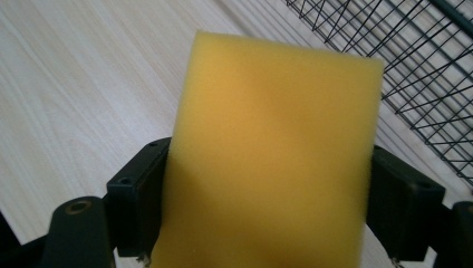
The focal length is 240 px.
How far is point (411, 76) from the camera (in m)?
0.161
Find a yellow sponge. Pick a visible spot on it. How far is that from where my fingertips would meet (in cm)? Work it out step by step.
Where the fingertips would meet: at (255, 152), depth ≈ 11.2 cm
Yellow sponge: at (264, 190), depth ≈ 8.0 cm
Ahead = object depth - fingertip depth = 8.0 - 11.2 = -3.2 cm
Right of the fingertips ≈ 0.1 cm
Down from the fingertips ≈ 1.0 cm
Straight-line distance = √(ahead² + right² + down²) = √((-3.2)² + 0.1² + 1.0²) = 3.4 cm
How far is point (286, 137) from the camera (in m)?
0.080
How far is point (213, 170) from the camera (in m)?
0.081
